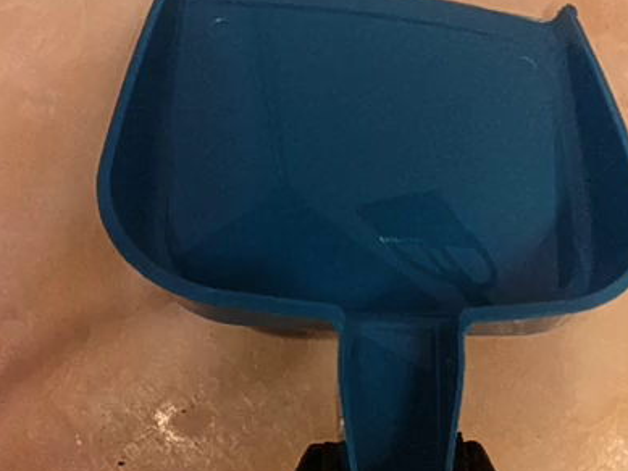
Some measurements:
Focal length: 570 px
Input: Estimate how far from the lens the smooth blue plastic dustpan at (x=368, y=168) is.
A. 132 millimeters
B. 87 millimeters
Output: A. 132 millimeters
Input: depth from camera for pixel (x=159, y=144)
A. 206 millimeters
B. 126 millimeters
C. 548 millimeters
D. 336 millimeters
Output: B. 126 millimeters
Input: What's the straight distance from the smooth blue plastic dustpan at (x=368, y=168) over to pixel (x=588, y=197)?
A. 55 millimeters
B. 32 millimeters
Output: A. 55 millimeters
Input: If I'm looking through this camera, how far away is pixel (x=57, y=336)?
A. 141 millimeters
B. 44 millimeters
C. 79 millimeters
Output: A. 141 millimeters
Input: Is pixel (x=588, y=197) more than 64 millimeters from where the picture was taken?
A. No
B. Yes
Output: B. Yes
